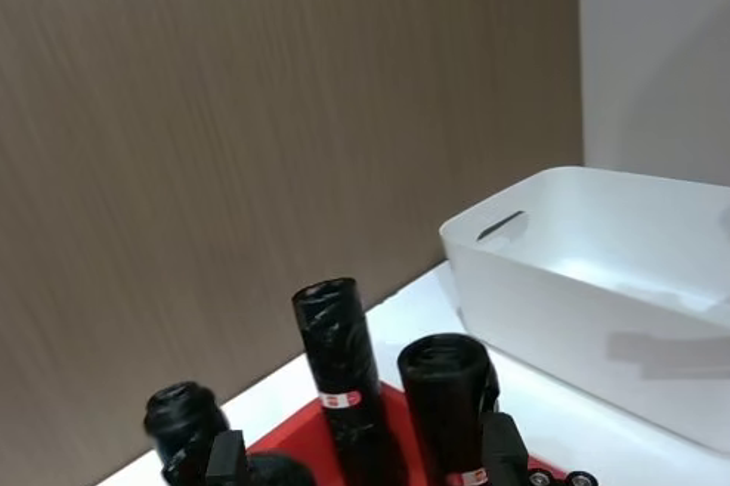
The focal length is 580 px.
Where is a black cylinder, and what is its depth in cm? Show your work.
Pixel: (330, 313)
Edge pixels: (322, 403), (381, 387)
Apparent size = √((381 − 322)² + (403 − 387)²) = 61 px
True size ≈ 4.3 cm
Distance = focal length × true size ÷ apparent size = 580 × 4.3 ÷ 61 = 40.9 cm
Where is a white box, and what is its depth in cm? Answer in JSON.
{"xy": [671, 324], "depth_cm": 37.6}
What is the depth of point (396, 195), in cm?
66.7
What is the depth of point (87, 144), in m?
0.450
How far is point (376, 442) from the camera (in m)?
0.408
